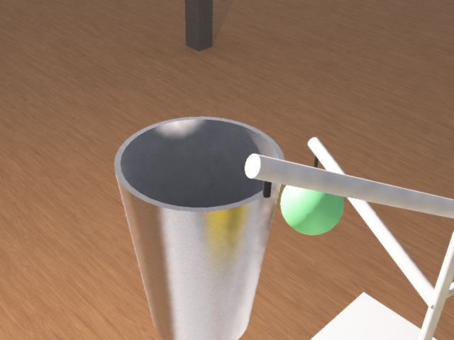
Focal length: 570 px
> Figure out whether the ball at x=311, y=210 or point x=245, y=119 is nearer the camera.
ball at x=311, y=210
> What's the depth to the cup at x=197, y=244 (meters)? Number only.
0.26
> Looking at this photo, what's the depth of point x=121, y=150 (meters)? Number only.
0.29
